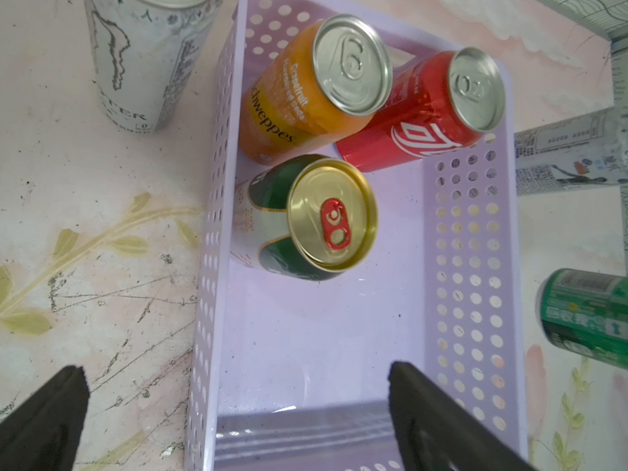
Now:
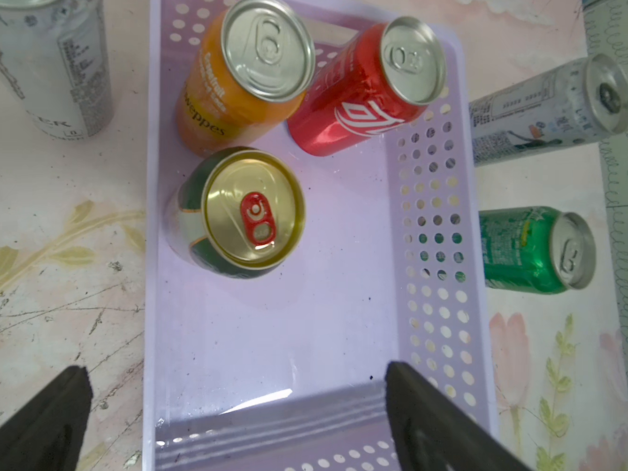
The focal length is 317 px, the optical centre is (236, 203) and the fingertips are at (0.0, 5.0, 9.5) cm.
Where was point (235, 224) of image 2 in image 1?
[315, 227]
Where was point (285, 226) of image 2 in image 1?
[357, 233]
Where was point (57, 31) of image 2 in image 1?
[188, 31]
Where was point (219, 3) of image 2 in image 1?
[293, 17]
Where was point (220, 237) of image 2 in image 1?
[301, 237]
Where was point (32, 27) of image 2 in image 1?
[170, 26]
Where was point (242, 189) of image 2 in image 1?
[322, 194]
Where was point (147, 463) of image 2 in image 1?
[208, 449]
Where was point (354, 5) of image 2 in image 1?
[416, 32]
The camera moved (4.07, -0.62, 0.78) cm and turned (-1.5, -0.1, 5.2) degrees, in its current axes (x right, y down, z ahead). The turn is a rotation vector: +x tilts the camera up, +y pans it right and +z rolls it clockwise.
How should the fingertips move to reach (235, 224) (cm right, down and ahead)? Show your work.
Match in image 1: (315, 227)
Lens distortion: small
Without the rotation = (315, 227) rotated by (1.5, 0.1, -5.2) degrees = (317, 211)
Parallax in x = 317 - 235 = 82 px
Pixels from centre = 317 - 236 = 81 px
Depth = (focal length * move right - pixels from centre * move ahead) / parallax = (317 * 4.07 - 81 * 0.78) / 82 = (1290.19 - 63.18) / 82 = 1227.01 / 82 = 15.0 cm
Right of the camera = (x - centre x) * depth / focal length = (235 - 236) * 15.0 / 317 = 0.0 cm
Down from the camera = (y - centre y) * depth / focal length = (224 - 203) * 15.0 / 317 = 1.0 cm
From the fingertips = (right, down, depth) - fingertips = (0.0, 1.0, 15.0) - (0.0, 5.0, 9.5) = (0.0, -4.0, 5.5) cm
Between the fingers? no
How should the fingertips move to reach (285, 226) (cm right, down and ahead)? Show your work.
Match in image 1: (357, 233)
Lens distortion: small
Without the rotation = (357, 233) rotated by (1.5, 0.1, -5.2) degrees = (359, 214)
Parallax in x = 359 - 285 = 74 px
Pixels from centre = 359 - 236 = 123 px
Depth = (focal length * move right - pixels from centre * move ahead) / parallax = (317 * 4.07 - 123 * 0.78) / 74 = (1290.19 - 95.94) / 74 = 1194.25 / 74 = 16.1 cm
Right of the camera = (x - centre x) * depth / focal length = (285 - 236) * 16.1 / 317 = 2.5 cm
Down from the camera = (y - centre y) * depth / focal length = (226 - 203) * 16.1 / 317 = 1.2 cm
From the fingertips = (right, down, depth) - fingertips = (2.5, 1.2, 16.1) - (0.0, 5.0, 9.5) = (2.5, -3.8, 6.6) cm
Between the fingers? no
